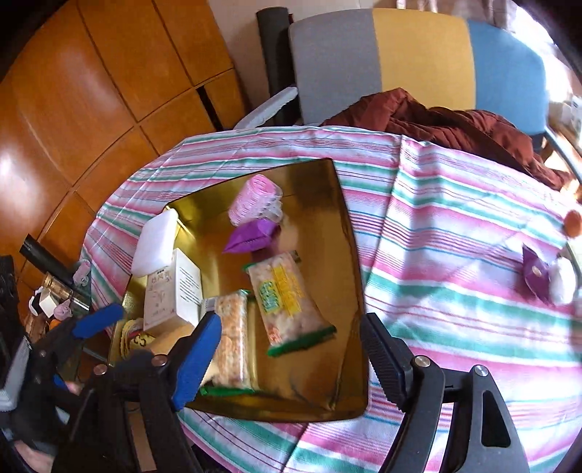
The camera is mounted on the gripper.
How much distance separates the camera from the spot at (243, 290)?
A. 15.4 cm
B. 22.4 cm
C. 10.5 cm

B. 22.4 cm

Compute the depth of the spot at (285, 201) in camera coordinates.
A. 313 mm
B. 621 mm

A. 313 mm

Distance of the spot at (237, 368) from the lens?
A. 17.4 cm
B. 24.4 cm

A. 17.4 cm

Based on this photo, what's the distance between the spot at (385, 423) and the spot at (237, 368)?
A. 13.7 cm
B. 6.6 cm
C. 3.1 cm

A. 13.7 cm

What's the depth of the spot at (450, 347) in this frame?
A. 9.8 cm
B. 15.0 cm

B. 15.0 cm

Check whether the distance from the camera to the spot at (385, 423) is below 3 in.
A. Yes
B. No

B. No

